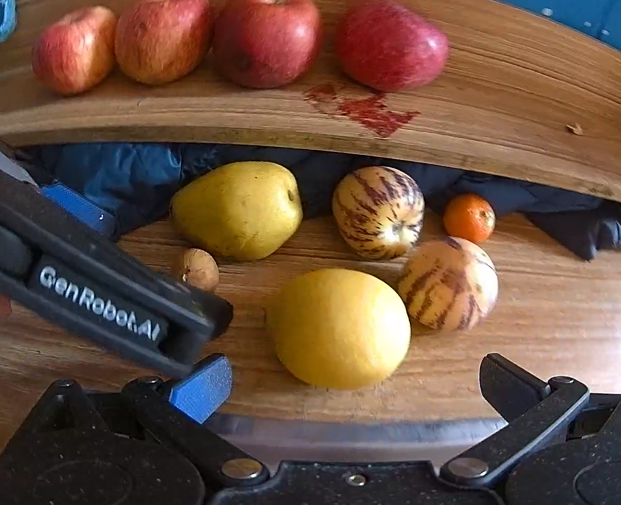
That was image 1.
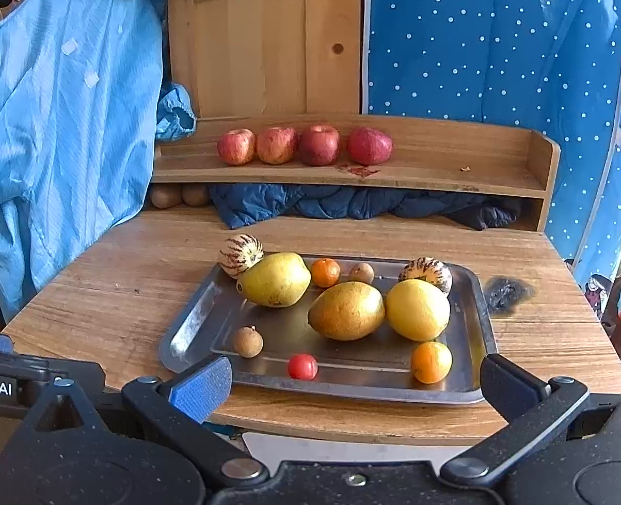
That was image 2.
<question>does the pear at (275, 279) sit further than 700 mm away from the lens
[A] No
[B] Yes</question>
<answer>[A] No</answer>
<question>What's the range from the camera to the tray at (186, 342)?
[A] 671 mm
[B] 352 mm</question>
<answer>[B] 352 mm</answer>
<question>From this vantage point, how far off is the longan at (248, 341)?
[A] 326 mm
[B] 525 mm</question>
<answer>[A] 326 mm</answer>
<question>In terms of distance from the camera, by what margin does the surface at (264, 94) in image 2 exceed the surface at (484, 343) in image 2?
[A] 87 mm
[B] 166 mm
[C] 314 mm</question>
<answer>[C] 314 mm</answer>
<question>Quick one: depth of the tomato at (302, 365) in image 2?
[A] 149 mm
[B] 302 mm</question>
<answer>[B] 302 mm</answer>
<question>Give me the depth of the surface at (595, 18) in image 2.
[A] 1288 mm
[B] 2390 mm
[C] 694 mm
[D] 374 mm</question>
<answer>[D] 374 mm</answer>
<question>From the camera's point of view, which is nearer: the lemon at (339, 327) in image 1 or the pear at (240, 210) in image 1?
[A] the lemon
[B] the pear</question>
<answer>[A] the lemon</answer>
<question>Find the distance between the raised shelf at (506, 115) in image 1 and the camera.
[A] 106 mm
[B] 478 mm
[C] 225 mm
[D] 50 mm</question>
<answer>[C] 225 mm</answer>
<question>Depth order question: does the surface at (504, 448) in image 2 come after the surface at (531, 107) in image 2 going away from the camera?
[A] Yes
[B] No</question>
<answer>[B] No</answer>
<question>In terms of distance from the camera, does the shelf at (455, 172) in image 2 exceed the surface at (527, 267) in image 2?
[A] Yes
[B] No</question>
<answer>[A] Yes</answer>
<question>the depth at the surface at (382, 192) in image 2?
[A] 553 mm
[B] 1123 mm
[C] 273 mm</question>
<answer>[A] 553 mm</answer>
